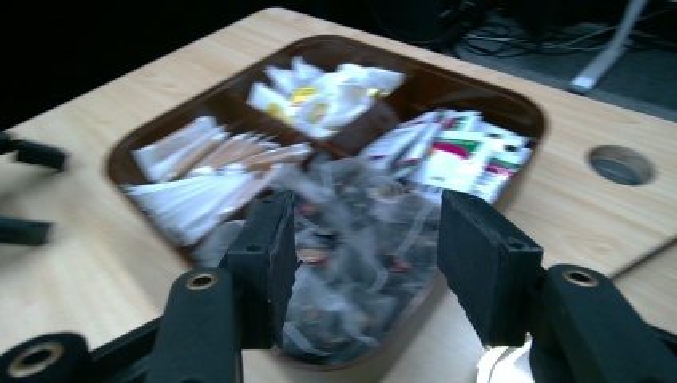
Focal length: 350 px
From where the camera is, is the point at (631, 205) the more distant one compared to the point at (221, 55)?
No

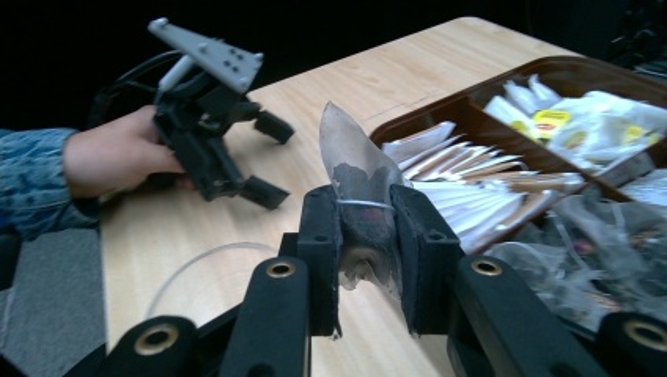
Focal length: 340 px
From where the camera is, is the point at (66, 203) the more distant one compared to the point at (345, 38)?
No

